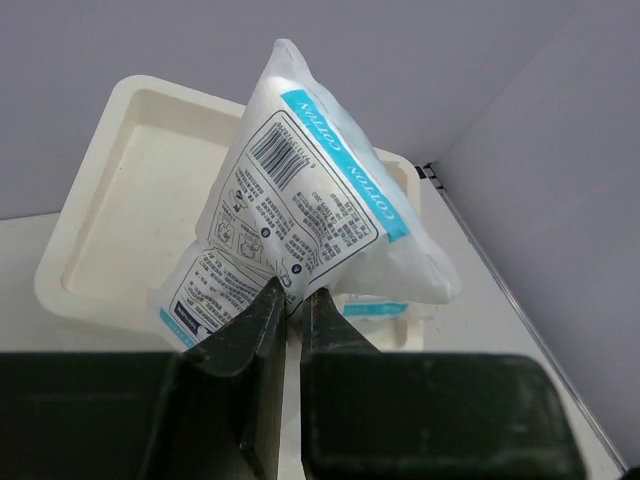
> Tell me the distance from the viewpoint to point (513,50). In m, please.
0.636 meters
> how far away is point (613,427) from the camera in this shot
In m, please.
0.671 meters
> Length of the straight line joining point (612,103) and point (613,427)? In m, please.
0.541 meters
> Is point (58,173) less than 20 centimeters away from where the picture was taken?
Nope
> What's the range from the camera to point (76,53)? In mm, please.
354 millimeters
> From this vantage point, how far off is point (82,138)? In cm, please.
43.6 centimeters
